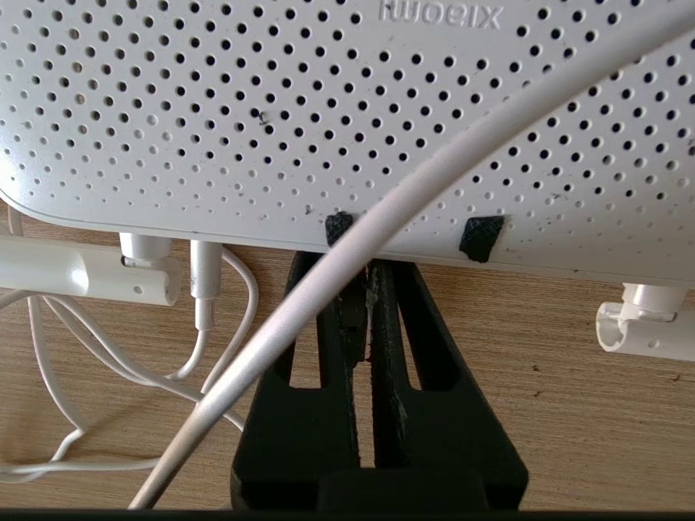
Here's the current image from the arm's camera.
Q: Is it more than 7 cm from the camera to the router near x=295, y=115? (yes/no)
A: Yes.
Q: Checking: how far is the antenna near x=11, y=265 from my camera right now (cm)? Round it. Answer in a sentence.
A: The antenna near x=11, y=265 appears at a camera distance of 12 cm.
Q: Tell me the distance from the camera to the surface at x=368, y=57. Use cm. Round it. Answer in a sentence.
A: Measured from the camera, the surface at x=368, y=57 is 10 cm away.
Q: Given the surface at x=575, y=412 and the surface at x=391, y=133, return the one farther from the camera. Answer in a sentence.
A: In terms of distance to the camera, between the surface at x=575, y=412 and the surface at x=391, y=133 the larger belongs to the surface at x=575, y=412.
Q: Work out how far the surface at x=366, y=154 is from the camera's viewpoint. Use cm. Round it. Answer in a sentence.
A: Seen from the camera, the surface at x=366, y=154 lies at a depth of 11 cm.
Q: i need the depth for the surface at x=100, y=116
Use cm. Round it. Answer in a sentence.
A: In this image, the depth of the surface at x=100, y=116 is roughly 10 cm.
